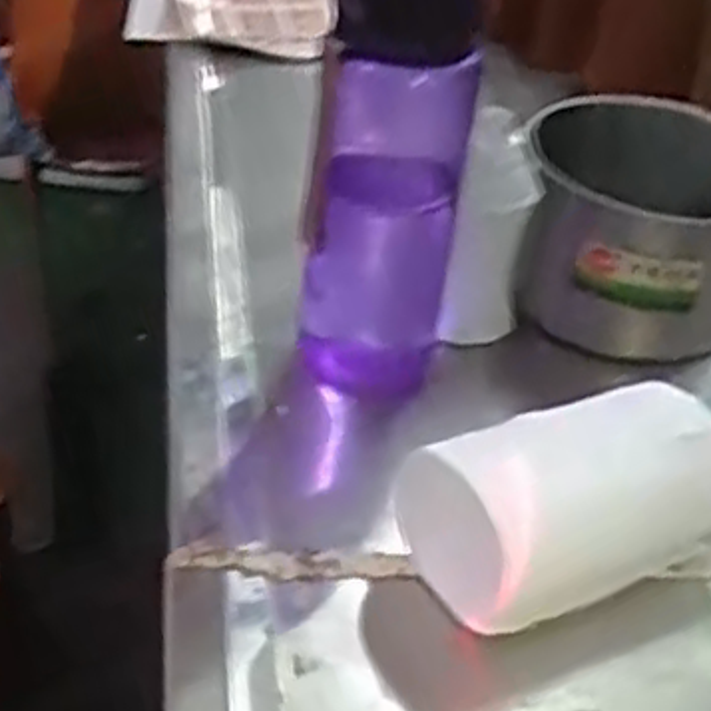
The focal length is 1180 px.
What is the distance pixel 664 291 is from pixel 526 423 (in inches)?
5.69

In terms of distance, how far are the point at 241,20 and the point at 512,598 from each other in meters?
0.625

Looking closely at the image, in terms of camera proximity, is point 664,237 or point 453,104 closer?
point 453,104

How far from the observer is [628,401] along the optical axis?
0.514m

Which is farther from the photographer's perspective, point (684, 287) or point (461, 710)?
point (684, 287)

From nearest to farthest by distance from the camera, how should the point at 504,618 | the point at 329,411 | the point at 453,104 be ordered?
the point at 504,618
the point at 453,104
the point at 329,411

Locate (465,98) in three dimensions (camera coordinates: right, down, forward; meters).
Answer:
(0.048, -0.112, 0.532)

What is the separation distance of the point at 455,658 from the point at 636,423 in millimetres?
123

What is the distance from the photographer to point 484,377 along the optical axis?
0.645 meters

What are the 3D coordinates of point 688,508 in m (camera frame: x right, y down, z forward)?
(0.137, 0.064, 0.493)

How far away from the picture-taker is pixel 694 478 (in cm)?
49.0

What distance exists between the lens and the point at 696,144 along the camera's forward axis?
698 mm

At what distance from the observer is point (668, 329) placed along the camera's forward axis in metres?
0.637

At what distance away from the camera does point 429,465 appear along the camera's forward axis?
48.1 centimetres

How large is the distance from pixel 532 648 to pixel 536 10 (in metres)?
0.611

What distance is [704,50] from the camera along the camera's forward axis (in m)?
0.813

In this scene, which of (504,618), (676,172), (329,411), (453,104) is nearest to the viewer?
(504,618)

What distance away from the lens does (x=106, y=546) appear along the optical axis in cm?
119.8

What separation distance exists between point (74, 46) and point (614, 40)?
84.9cm

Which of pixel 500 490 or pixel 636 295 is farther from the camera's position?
pixel 636 295

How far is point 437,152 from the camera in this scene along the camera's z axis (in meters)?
0.557

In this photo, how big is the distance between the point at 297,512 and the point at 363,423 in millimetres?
64

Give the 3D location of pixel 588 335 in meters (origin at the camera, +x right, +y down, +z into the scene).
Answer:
(0.123, -0.010, 0.638)
